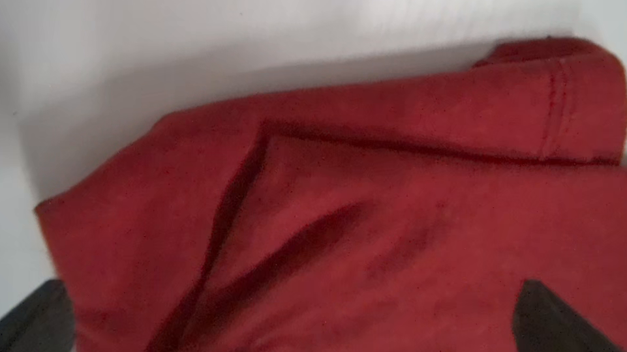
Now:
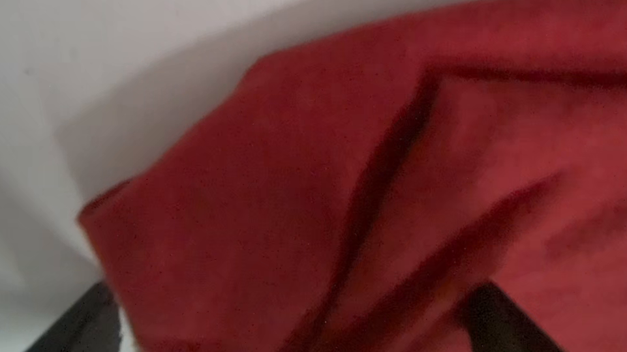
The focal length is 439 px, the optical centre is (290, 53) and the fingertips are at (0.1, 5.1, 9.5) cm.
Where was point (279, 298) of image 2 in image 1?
[165, 280]
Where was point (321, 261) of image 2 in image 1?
[195, 256]
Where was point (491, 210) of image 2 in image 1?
[308, 226]
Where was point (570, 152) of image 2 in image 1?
[356, 192]
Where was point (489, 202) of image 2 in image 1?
[304, 220]
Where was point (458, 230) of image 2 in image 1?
[285, 238]
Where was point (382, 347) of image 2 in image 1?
[232, 320]
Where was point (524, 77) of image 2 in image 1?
[325, 139]
